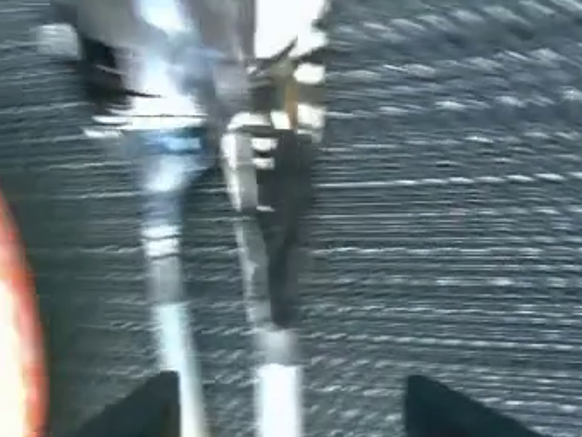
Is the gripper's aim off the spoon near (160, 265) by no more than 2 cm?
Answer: no
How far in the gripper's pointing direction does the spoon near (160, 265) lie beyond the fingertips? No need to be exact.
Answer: about 5 cm
